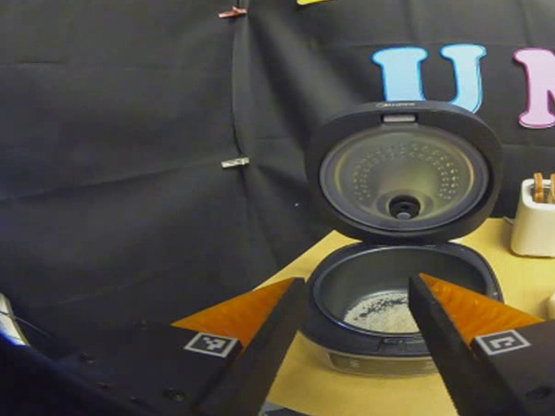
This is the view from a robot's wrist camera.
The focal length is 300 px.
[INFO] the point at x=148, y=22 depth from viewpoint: 75 centimeters.
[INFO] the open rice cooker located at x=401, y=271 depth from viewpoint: 41 centimeters.
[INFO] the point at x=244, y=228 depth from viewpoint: 126 centimeters.
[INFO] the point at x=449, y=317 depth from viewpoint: 10 centimeters.
